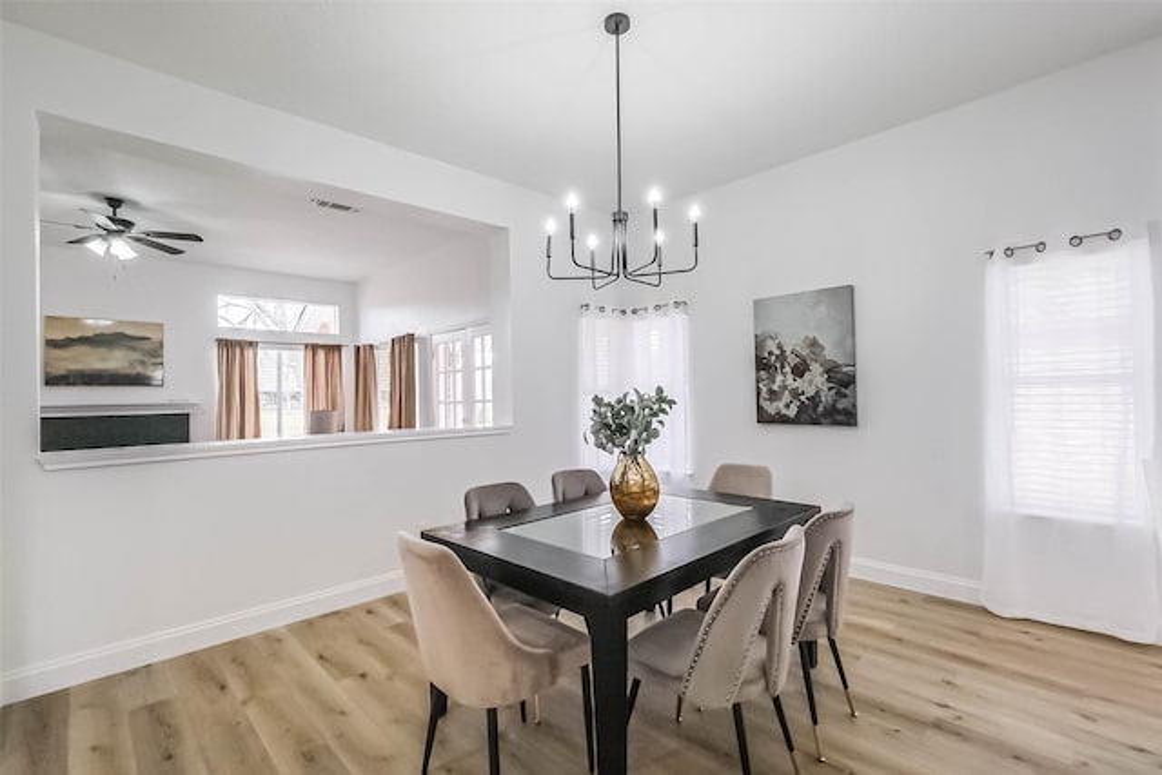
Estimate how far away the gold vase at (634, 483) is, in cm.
229.9
